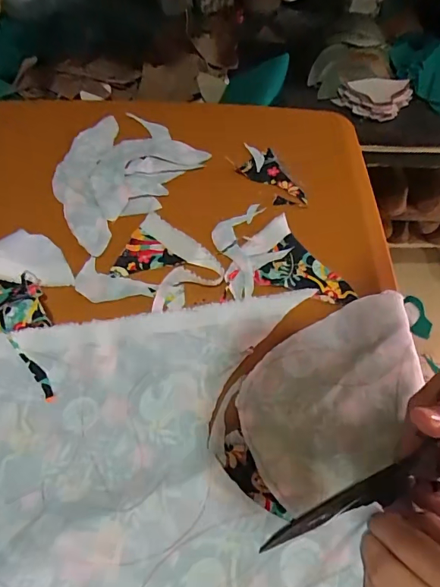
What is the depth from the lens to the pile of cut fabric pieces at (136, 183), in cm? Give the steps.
Edge pixels: (68, 226), (166, 127)
Real size parallel to the image plane: about 14.4 cm
Size in pixels = sqrt((166 - 68)^2 + (226 - 127)^2) = 139 px
Focal length: about 430 px
Depth = focal length * real size / size in pixels = 430 * 14.4 / 139 = 44.5 cm
